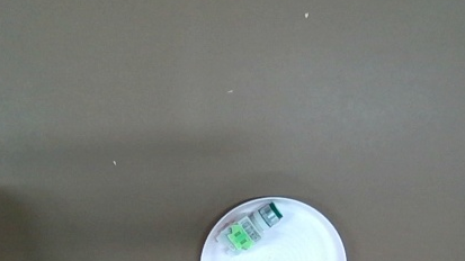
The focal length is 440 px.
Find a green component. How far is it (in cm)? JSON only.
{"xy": [241, 240], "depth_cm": 52.9}
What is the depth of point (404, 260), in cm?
57.4
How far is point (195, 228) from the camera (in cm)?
55.6
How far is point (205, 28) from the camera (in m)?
0.519
